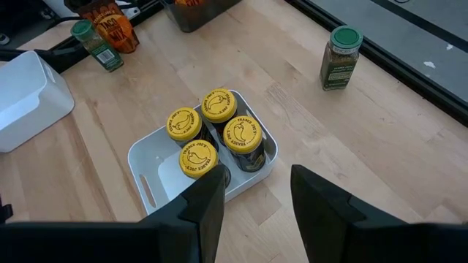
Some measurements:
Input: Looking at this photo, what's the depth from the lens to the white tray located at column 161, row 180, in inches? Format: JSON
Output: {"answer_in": 16.1}
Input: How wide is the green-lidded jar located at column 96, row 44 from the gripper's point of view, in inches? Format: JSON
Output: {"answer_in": 1.6}
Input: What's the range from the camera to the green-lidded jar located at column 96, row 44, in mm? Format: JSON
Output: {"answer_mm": 480}
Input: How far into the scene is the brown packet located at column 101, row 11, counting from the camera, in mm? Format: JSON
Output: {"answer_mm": 483}
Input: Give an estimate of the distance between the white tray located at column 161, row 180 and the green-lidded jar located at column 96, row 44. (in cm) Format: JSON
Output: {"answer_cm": 31.2}
